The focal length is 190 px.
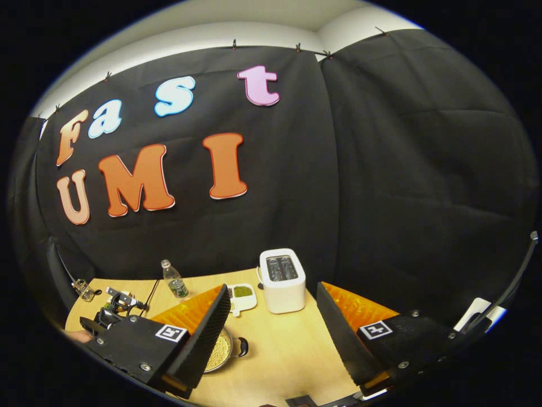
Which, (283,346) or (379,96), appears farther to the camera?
(379,96)

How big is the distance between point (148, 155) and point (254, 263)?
0.712 meters

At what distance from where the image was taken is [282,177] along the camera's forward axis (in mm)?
753

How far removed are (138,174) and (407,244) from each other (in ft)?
3.558

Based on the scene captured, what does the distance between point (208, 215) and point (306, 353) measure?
25.63 inches

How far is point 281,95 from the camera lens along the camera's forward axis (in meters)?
0.665

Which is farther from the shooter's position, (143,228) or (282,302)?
(143,228)

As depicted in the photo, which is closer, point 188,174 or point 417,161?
point 417,161

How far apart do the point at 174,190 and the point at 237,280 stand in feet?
1.593

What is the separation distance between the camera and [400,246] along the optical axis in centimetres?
56.4

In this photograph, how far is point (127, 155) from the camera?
0.563 m

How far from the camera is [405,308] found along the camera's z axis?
0.498 m

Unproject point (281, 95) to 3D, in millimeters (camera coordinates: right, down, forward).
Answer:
(47, -518, 666)

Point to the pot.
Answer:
(220,351)

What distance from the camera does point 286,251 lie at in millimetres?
587

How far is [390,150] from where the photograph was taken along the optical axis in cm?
56.9

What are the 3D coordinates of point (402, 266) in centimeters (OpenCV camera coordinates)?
(51.4, 25.9, 55.0)

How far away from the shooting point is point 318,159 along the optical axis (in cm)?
75.2
